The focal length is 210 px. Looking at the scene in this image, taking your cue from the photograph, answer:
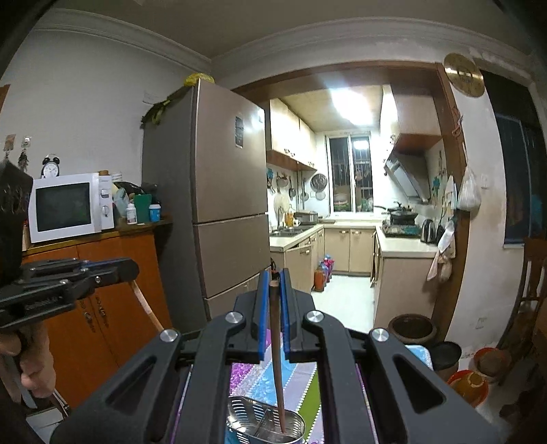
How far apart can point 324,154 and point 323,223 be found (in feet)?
3.953

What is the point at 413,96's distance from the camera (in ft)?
3.645

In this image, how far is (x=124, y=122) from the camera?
96.1cm

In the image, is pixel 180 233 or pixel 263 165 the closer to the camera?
pixel 180 233

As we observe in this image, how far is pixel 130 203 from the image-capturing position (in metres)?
0.778

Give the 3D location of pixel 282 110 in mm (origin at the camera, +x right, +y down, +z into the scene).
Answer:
(87, -1308, 2116)

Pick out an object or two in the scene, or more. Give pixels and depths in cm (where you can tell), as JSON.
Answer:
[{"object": "tall fridge", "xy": [219, 212], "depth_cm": 96.1}, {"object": "orange cabinet", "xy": [103, 307], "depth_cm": 62.8}, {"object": "microwave", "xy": [68, 205]}]

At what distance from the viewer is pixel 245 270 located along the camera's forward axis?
1142 millimetres

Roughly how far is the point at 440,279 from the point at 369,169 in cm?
256.2

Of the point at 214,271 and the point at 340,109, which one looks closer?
the point at 214,271

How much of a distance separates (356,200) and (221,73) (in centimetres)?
282.1

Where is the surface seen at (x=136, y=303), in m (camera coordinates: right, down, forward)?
(-0.658, 0.367, 0.792)

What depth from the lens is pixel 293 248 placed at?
1.956 m

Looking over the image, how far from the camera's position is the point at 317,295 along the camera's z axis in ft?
8.164

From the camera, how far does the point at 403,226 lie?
1802mm

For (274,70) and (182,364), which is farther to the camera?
(274,70)

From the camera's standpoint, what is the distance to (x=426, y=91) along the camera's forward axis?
104.2cm

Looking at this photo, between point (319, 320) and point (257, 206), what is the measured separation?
46.01 inches
